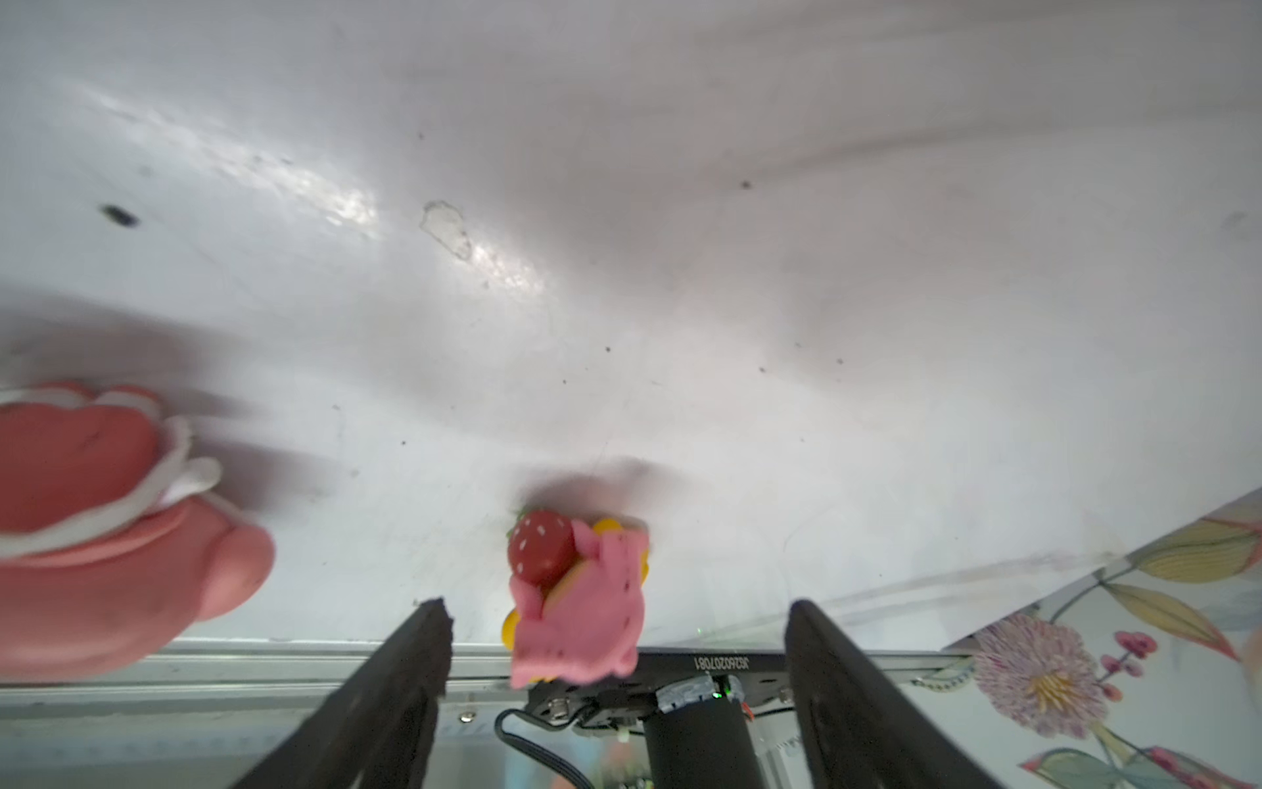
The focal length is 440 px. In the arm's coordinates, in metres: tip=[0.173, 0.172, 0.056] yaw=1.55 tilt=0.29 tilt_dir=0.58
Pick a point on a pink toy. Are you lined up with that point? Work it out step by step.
Pink toy: at (576, 636)
Going straight down, the gripper lands at: (584, 450)
Error right in the image ≈ -0.008 m
Error up in the image ≈ -0.029 m
Image right, in the arm's axes = (cos(yaw), sin(yaw)) = (cos(1.55), sin(1.55)) = (0.021, 1.000)
Image up, in the arm's axes = (-sin(yaw), cos(yaw)) = (-1.000, 0.021)
Move = error right × image right + error up × image up = -0.008 × (0.021, 1.000) + (-0.029) × (-1.000, 0.021) = (0.029, -0.009) m
Target = tip + move = (0.173, 0.172) + (0.029, -0.009) = (0.202, 0.163) m
Length of the move = √(0.029² + (-0.009)²) = 0.030 m
Lined up (within 0.02 m)? 0.030 ≥ 0.02, so no
